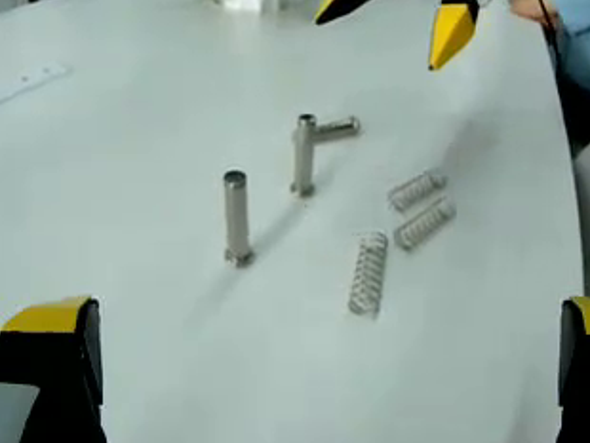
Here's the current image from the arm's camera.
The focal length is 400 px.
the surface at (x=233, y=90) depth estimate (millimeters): 414
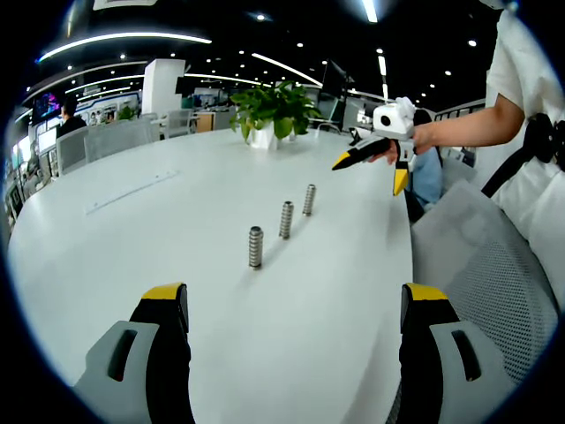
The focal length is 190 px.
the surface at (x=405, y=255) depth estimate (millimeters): 270
